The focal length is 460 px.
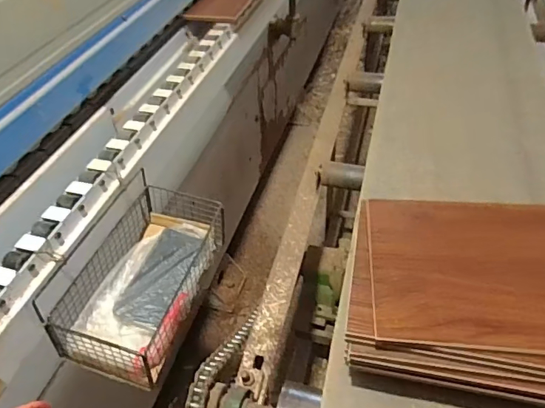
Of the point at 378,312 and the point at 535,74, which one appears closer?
the point at 378,312

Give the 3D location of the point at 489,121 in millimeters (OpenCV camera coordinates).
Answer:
(473, -182, 1018)

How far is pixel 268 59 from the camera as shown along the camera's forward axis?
165.4 cm

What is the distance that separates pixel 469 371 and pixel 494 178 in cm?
47.3

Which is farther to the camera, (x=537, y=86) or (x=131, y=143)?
(x=537, y=86)

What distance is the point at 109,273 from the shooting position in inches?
25.96

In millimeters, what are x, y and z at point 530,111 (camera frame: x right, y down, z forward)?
(561, -202, 1016)

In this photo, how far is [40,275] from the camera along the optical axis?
52.4cm

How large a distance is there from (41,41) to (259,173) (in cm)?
122.1

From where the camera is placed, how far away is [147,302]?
0.623m

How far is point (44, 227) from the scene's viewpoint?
0.547 m

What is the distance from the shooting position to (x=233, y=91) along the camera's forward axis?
1333mm

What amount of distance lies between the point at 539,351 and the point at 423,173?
45.8cm

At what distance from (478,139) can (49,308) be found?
2.884 ft

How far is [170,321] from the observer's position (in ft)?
1.929

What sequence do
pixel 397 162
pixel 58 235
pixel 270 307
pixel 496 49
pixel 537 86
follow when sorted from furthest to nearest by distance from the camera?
1. pixel 496 49
2. pixel 537 86
3. pixel 397 162
4. pixel 270 307
5. pixel 58 235

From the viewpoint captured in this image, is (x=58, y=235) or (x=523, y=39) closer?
(x=58, y=235)

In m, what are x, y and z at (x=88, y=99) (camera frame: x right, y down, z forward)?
(-0.305, -0.173, 0.733)

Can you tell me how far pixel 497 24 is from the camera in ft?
4.780

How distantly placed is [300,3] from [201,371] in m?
1.891

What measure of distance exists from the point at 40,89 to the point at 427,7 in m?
1.351

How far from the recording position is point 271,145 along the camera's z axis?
1.916 m

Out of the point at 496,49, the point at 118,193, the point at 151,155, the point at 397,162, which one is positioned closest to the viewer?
the point at 118,193
